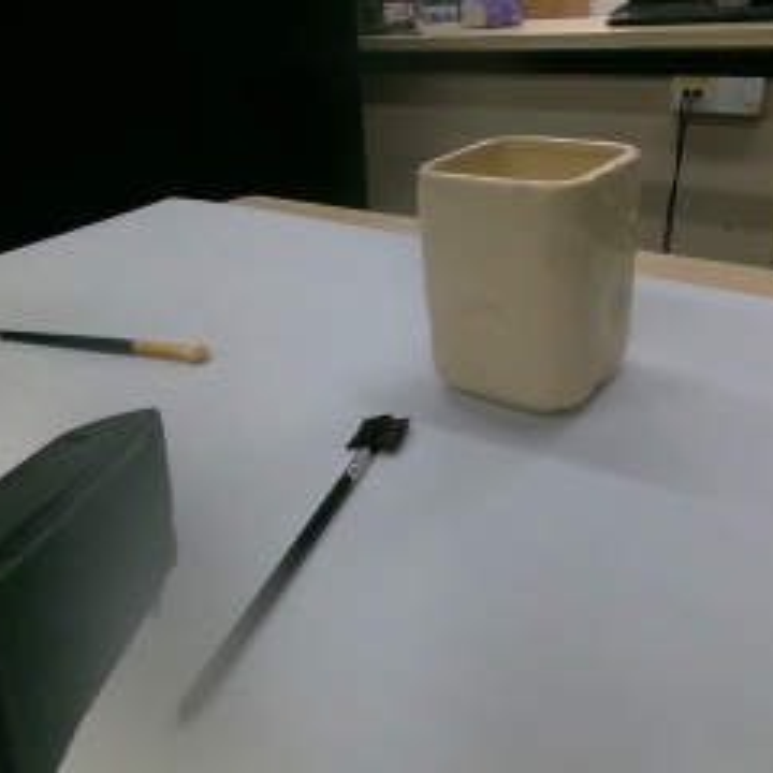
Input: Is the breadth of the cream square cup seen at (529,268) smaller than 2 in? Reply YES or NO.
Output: NO
